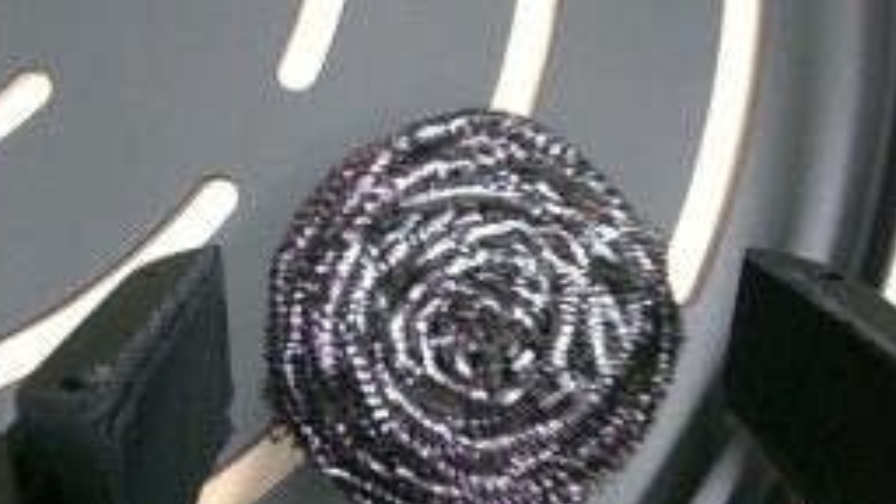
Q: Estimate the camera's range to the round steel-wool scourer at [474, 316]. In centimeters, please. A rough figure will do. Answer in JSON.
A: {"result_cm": 10}
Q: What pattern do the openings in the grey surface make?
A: They are long, round-ended slots that curve in arcs.
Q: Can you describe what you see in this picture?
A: A round, shiny metal scourer sits on a dark grey surface with curved pale slots, between the two black fingers of a gripper.
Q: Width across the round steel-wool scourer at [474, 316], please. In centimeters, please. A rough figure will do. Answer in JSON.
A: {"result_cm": 6}
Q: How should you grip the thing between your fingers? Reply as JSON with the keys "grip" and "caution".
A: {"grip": "close both fingers on opposite sides and squeeze gently", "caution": "it is springy and can squash or snag, so avoid dragging it"}
